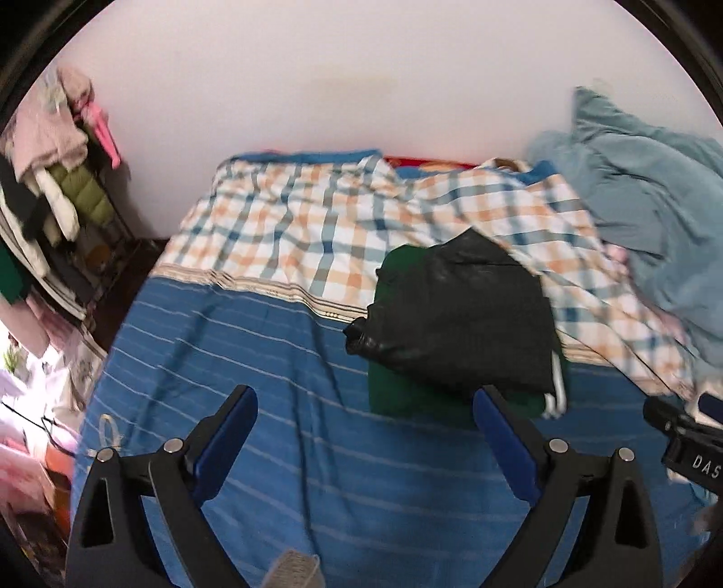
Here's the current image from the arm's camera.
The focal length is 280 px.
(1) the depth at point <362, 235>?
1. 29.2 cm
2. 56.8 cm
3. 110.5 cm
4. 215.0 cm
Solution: 2.
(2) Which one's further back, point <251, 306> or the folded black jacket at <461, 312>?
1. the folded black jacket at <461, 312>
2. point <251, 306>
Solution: 2.
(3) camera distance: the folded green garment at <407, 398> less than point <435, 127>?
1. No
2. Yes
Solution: 2.
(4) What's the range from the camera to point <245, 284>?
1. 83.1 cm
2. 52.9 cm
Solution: 2.
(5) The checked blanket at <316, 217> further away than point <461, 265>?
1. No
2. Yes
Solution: 2.
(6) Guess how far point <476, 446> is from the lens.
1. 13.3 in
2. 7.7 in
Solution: 1.
